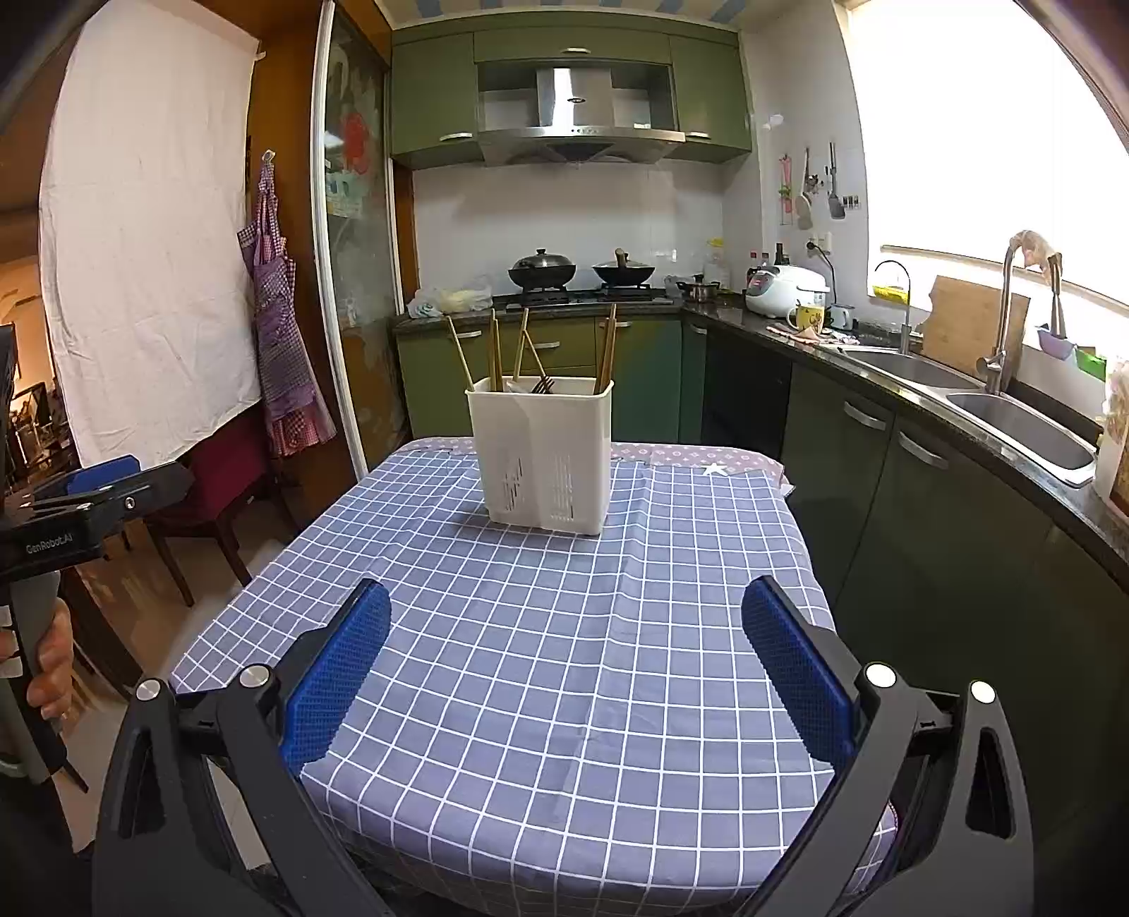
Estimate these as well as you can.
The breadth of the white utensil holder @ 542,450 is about 0.141 m.
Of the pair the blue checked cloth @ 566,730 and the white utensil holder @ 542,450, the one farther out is the white utensil holder.
